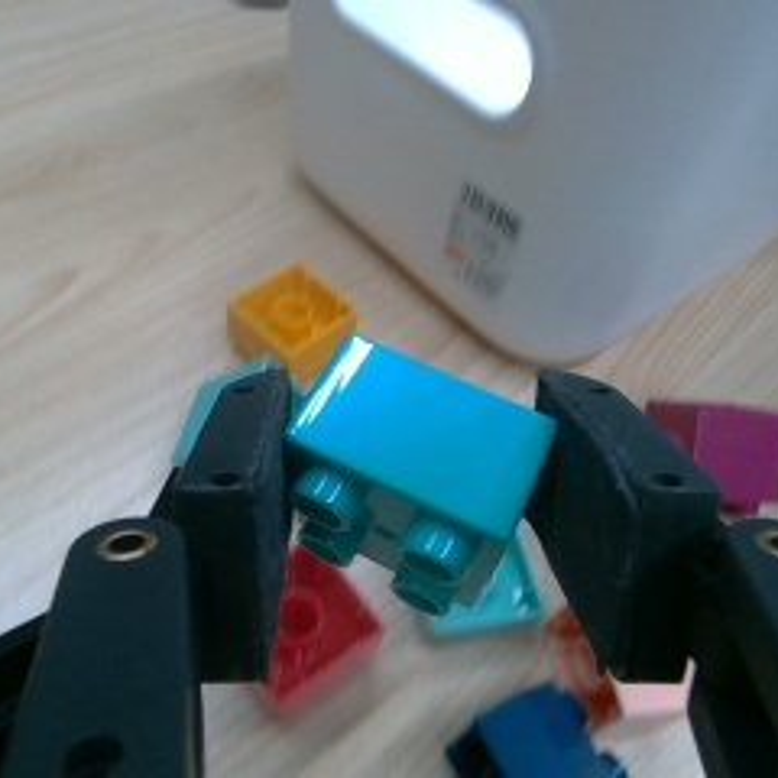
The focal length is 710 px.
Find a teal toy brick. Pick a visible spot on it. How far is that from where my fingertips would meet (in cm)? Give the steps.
Where the fingertips would meet: at (404, 436), depth ≈ 11.4 cm
Teal toy brick: at (416, 452), depth ≈ 8.9 cm
Ahead = object depth − fingertip depth = 8.9 − 11.4 = -2.5 cm
Right of the fingertips ≈ 0.0 cm
Down from the fingertips ≈ 0.0 cm
Straight-line distance = √(ahead² + right² + down²) = √((-2.5)² + 0.0² + 0.0²) = 2.5 cm
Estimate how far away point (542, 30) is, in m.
0.17
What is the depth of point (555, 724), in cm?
15.9
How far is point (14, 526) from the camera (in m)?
0.20
